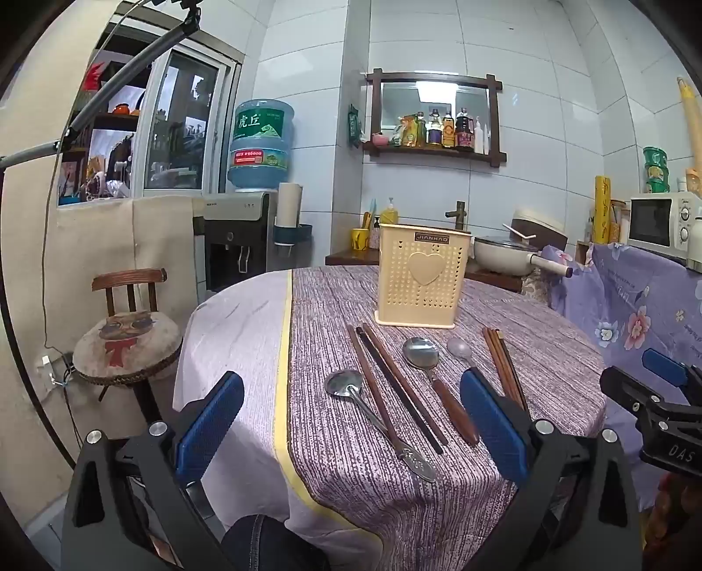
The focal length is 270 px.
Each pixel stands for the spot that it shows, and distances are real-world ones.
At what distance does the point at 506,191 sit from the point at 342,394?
1.410 metres

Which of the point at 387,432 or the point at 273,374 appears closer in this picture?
the point at 387,432

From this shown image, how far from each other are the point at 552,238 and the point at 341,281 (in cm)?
100.3

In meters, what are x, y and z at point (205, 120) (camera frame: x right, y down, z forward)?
(-0.678, -0.809, 0.915)

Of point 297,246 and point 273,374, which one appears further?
point 297,246

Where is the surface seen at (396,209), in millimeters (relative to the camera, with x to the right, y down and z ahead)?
(241, -464, 1396)

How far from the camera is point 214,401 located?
8.3 centimetres

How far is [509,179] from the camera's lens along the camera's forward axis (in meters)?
1.159

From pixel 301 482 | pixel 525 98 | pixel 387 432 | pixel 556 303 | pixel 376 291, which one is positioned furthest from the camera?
pixel 525 98

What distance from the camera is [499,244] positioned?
2.881 ft

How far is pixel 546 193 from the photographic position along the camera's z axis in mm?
1103

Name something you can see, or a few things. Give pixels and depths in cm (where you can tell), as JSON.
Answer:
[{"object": "water dispenser", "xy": [239, 237]}, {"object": "cloth-covered table", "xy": [439, 461], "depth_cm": 16.6}]

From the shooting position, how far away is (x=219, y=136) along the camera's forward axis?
984 millimetres

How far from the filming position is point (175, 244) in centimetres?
88.2

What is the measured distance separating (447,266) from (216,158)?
45.44 inches

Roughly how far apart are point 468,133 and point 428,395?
1.316 m

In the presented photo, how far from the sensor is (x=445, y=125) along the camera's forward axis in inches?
44.04

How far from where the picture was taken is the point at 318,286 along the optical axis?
61.0 cm
